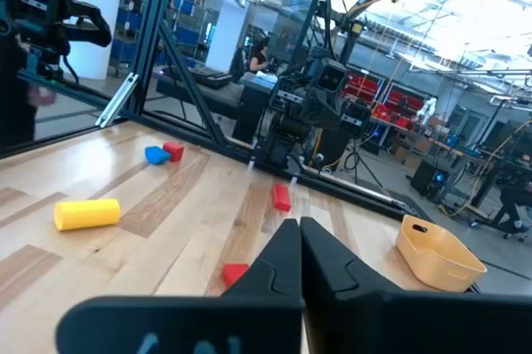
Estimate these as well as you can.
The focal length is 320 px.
Would a finger opening of 16 mm be wide enough for the yellow block at 92,212? Answer: No
Across the image, toward the yellow block at 92,212, which way does the orange bin at 446,265 need to go? Left or right? Answer: left
